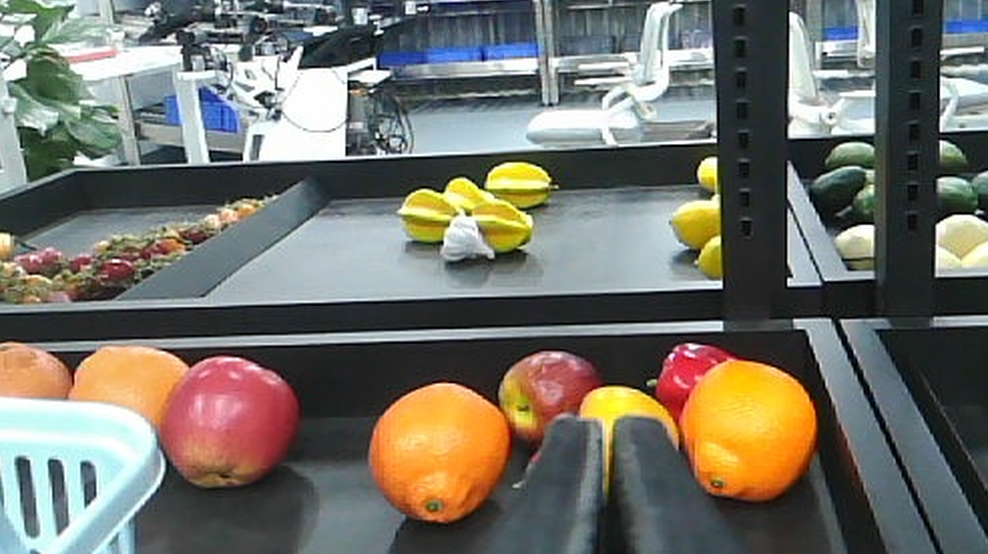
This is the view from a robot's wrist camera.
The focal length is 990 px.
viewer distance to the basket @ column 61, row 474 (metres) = 0.491
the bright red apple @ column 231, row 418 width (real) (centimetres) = 9.0
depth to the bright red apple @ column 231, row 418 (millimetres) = 714
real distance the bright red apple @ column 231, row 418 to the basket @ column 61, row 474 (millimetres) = 223
